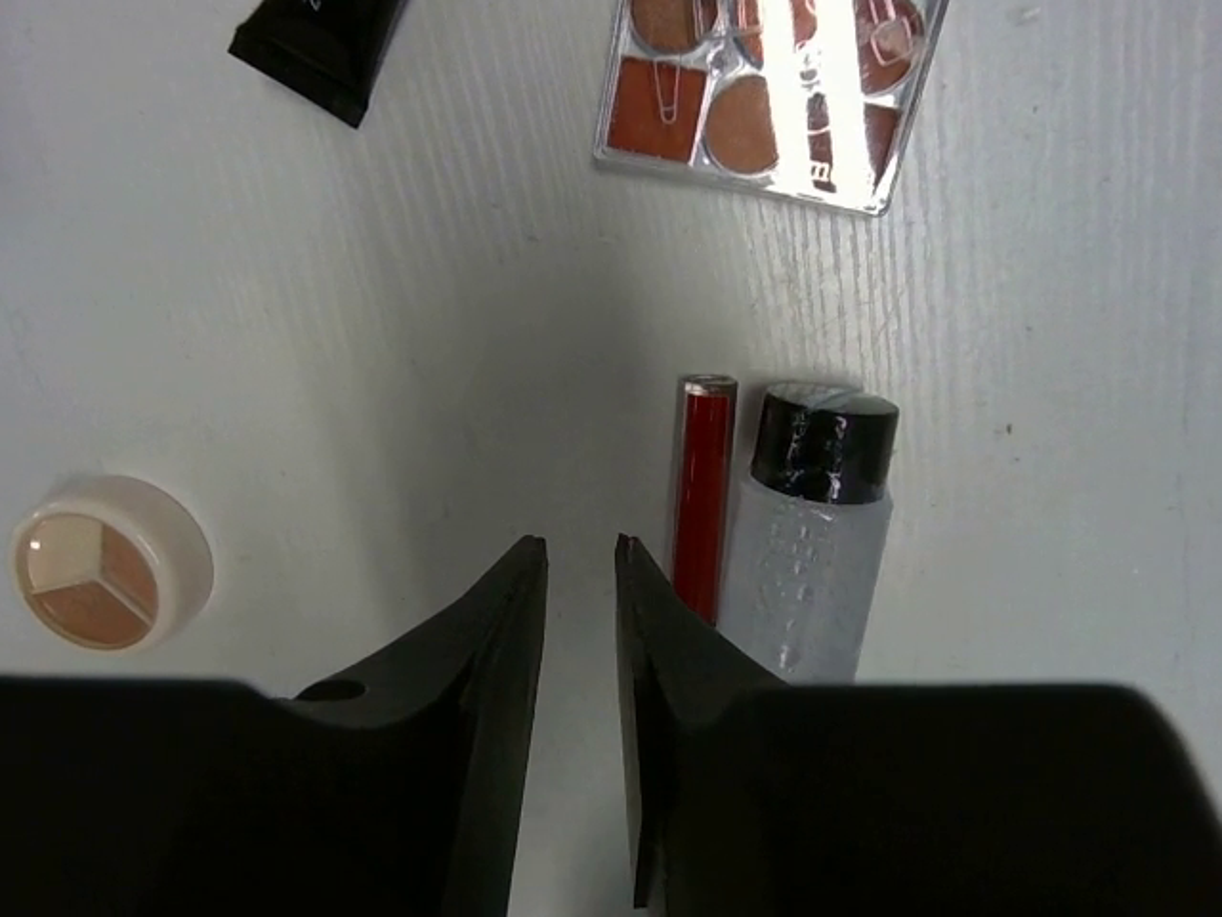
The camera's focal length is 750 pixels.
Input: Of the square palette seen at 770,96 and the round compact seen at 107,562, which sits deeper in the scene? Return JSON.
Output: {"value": "round compact"}
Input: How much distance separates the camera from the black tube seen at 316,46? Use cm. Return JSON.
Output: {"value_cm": 15.7}
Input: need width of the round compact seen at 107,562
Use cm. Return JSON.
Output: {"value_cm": 5.1}
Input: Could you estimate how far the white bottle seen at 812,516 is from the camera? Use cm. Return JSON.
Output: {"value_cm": 16.1}
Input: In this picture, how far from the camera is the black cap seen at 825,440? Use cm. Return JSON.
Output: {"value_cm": 15.7}
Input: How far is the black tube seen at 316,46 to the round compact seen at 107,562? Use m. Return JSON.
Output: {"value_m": 0.143}
